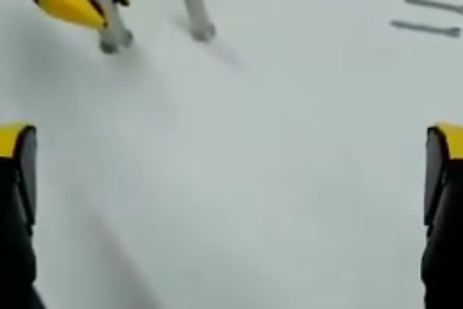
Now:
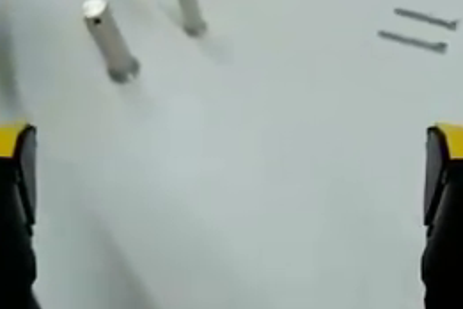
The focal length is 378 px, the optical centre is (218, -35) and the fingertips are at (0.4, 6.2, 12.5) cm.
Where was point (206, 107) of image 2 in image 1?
[218, 108]
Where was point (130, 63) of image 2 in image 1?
[135, 66]
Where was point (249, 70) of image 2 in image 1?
[260, 69]
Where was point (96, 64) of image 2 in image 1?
[101, 67]
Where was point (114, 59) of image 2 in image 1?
[119, 62]
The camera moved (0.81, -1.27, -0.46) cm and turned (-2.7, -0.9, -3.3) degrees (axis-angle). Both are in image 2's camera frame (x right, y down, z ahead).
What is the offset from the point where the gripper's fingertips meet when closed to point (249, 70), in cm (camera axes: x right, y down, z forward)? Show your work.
In image 1: (260, 69)
Lens distortion: small
Corrected for the turn = (260, 69) rotated by (2.7, 0.9, 3.3) degrees = (260, 53)
Parallax in y = 53 - 70 = -17 px
Pixels from centre = 53 - (-35) = 88 px
Depth = (focal length * move down - pixels from centre * move ahead) / parallax = (378 * (-1.27) - 88 * (-0.46)) / (-17) = (-480.06 - (-40.48)) / (-17) = -439.58 / (-17) = 25.9 cm
Right of the camera: about 2.1 cm
Down from the camera: about 7.4 cm
From the fingertips = (right, down, depth) - fingertips = (2.1, 7.4, 25.9) - (0.4, 6.2, 12.5) = (1.7, 1.2, 13.4) cm
Between the fingers? no
